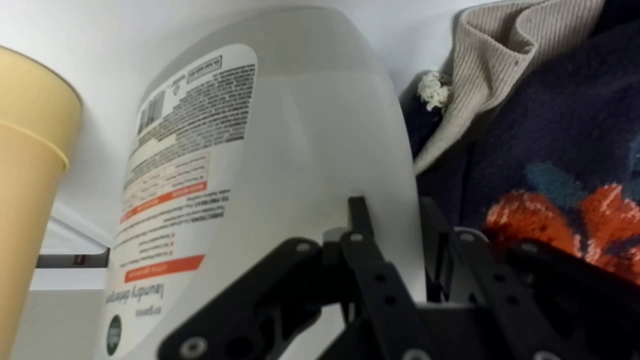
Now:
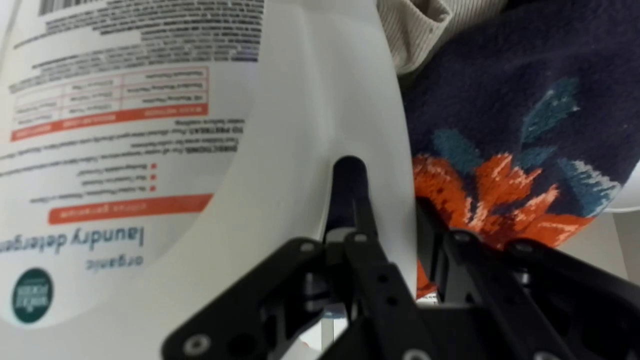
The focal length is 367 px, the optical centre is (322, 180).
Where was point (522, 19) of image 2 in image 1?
[618, 40]
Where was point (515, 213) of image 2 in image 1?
[632, 251]
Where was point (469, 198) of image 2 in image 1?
[577, 235]
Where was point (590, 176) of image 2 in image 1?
out of view
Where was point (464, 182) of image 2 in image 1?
[569, 218]
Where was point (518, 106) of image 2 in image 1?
[621, 132]
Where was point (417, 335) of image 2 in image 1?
on the gripper
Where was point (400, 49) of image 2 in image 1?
[480, 86]
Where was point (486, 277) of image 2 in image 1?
on the gripper
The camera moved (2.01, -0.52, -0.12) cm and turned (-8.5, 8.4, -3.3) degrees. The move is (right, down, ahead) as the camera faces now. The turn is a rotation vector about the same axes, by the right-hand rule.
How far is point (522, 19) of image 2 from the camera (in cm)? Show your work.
Same point in image 1: (618, 40)
Lens distortion: small
Without the rotation = (618, 40) rotated by (8.5, -8.4, 3.3) degrees = (561, 8)
Parallax in x = 561 - 522 = 39 px
Pixels from centre = 561 - 322 = 239 px
Depth = (focal length * move right - pixels from centre * move ahead) / parallax = (367 * 2.01 - 239 * (-0.12)) / 39 = (737.67 - (-28.68)) / 39 = 766.35 / 39 = 19.7 cm
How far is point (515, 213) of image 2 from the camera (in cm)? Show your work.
Same point in image 1: (632, 251)
Lens distortion: small
Without the rotation = (632, 251) rotated by (8.5, -8.4, 3.3) degrees = (542, 206)
Parallax in x = 542 - 515 = 27 px
Pixels from centre = 542 - 322 = 220 px
Depth = (focal length * move right - pixels from centre * move ahead) / parallax = (367 * 2.01 - 220 * (-0.12)) / 27 = (737.67 - (-26.4)) / 27 = 764.07 / 27 = 28.3 cm
